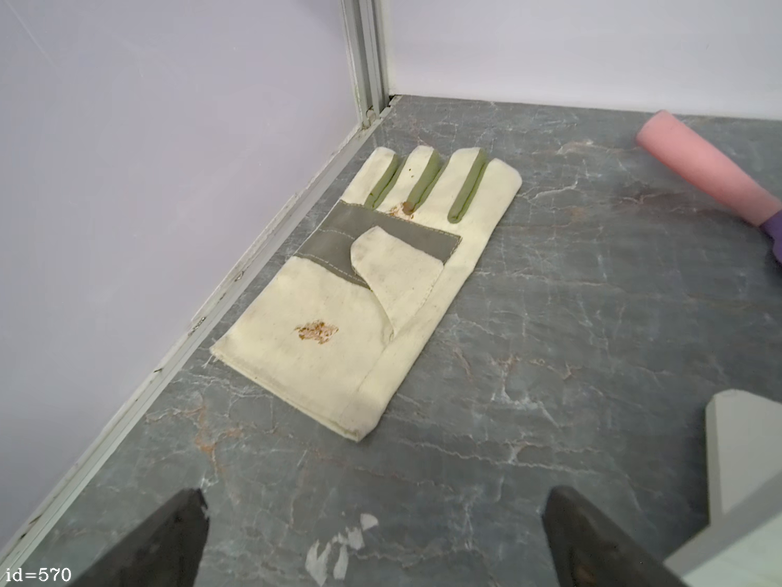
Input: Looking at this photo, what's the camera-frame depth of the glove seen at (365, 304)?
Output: 9.9 in
